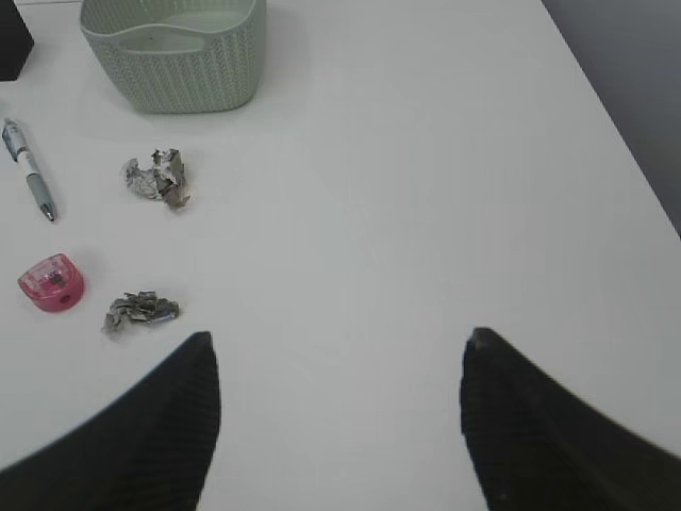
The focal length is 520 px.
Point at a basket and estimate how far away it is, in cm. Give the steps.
Position in the image: (176, 54)
Endpoints: (96, 56), (263, 56)
Apparent size = 263 − 96 = 167 px
Physical size ≈ 14.4 cm
Distance = focal length × physical size / apparent size = 520 × 14.4 / 167 = 44.8 cm
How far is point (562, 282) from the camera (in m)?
0.392
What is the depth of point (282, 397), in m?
0.341
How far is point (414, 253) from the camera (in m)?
0.409
